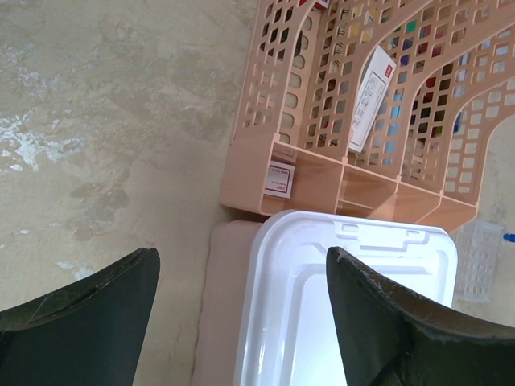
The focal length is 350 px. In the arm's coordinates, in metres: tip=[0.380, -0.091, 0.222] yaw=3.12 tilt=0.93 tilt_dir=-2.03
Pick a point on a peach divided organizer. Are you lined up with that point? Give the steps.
Peach divided organizer: at (489, 55)
Spot straight below the gripper: (142, 218)
Offset right in the picture ≈ 0.355 m
Offset up in the picture ≈ 0.184 m
Picture right, in the arm's axes = (cos(yaw), sin(yaw)) = (cos(3.12), sin(3.12)) = (-1.000, 0.022)
Picture up, in the arm's axes = (-sin(yaw), cos(yaw)) = (-0.022, -1.000)
Move = offset right * picture right + offset up * picture up = 0.355 * (-1.000, 0.022) + 0.184 * (-0.022, -1.000) = (-0.359, -0.176) m
Goal = tip + move = (0.380, -0.091) + (-0.359, -0.176) = (0.021, -0.267) m
Distance to move = sqrt((-0.359)^2 + (-0.176)^2) = 0.400 m
Lined up (within 0.02 m)? 0.400 >= 0.02, so no
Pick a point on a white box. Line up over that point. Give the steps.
White box: at (378, 75)
Spot straight below the gripper: (142, 218)
Offset right in the picture ≈ 0.241 m
Offset up in the picture ≈ 0.157 m
Picture right, in the arm's axes = (cos(yaw), sin(yaw)) = (cos(3.12), sin(3.12)) = (-1.000, 0.022)
Picture up, in the arm's axes = (-sin(yaw), cos(yaw)) = (-0.022, -1.000)
Move = offset right * picture right + offset up * picture up = 0.241 * (-1.000, 0.022) + 0.157 * (-0.022, -1.000) = (-0.244, -0.152) m
Goal = tip + move = (0.380, -0.091) + (-0.244, -0.152) = (0.136, -0.243) m
Distance to move = sqrt((-0.244)^2 + (-0.152)^2) = 0.287 m
Lined up already (within 0.02 m)? 0.287 >= 0.02, so no
